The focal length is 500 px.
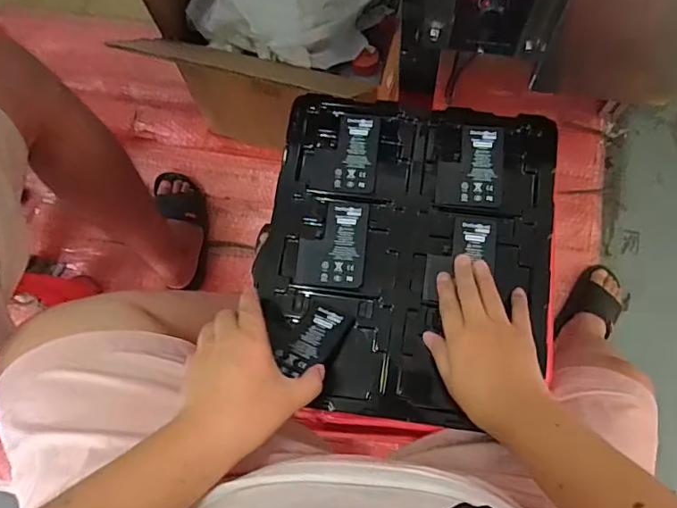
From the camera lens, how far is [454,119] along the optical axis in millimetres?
524

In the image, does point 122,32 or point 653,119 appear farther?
point 122,32

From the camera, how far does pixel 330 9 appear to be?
2.528 ft

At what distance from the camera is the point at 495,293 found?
1.467ft

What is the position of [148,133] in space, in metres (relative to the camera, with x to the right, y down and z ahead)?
(-0.392, -0.250, 1.064)

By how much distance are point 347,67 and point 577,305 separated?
0.619 meters

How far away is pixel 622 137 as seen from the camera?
1.027 metres

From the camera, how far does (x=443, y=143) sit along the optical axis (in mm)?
516

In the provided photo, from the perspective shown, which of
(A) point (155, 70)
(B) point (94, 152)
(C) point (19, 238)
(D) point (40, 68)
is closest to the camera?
(C) point (19, 238)

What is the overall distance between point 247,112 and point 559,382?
2.251 feet

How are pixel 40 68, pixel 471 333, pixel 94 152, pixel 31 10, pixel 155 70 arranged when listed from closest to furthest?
pixel 471 333
pixel 40 68
pixel 94 152
pixel 155 70
pixel 31 10

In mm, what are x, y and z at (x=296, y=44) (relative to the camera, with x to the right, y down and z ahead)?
(-62, -322, 771)

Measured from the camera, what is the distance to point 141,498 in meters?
0.304

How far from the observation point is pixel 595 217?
98.3 cm

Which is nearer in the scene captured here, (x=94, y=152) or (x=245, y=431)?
(x=245, y=431)

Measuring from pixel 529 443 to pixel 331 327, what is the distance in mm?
197

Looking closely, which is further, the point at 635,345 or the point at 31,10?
the point at 31,10

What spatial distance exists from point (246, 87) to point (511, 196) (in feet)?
1.778

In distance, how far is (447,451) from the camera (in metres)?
0.439

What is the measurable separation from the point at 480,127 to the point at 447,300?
0.195 metres

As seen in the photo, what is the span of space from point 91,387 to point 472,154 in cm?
41.6

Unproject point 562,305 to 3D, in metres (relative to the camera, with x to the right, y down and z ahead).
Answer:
(0.440, 0.102, 0.951)

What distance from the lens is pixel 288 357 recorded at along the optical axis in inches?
17.47
